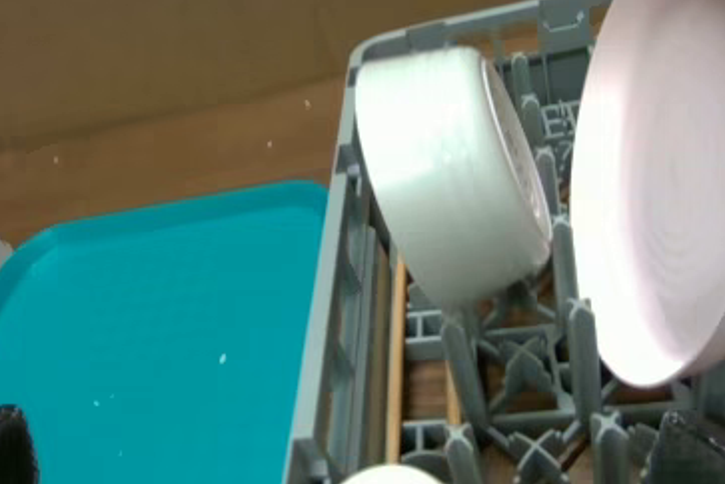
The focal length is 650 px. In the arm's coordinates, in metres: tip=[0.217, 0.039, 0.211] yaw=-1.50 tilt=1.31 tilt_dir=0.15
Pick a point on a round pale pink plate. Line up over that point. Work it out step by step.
Round pale pink plate: at (694, 129)
Where the gripper would land: below the picture
Gap right in the picture ≈ 0.124 m
Gap up in the picture ≈ 0.183 m
Picture right, in the arm's axes = (cos(yaw), sin(yaw)) = (cos(-1.50), sin(-1.50)) = (0.071, -0.997)
Picture up, in the arm's axes = (-sin(yaw), cos(yaw)) = (0.997, 0.071)
Move = gap right × picture right + gap up × picture up = 0.124 × (0.071, -0.997) + 0.183 × (0.997, 0.071) = (0.191, -0.111) m
New position = tip + move = (0.217, 0.039) + (0.191, -0.111) = (0.408, -0.072) m
Length of the move = √(0.191² + (-0.111)²) = 0.221 m
Lined up already (within 0.02 m)? 0.221 ≥ 0.02, so no
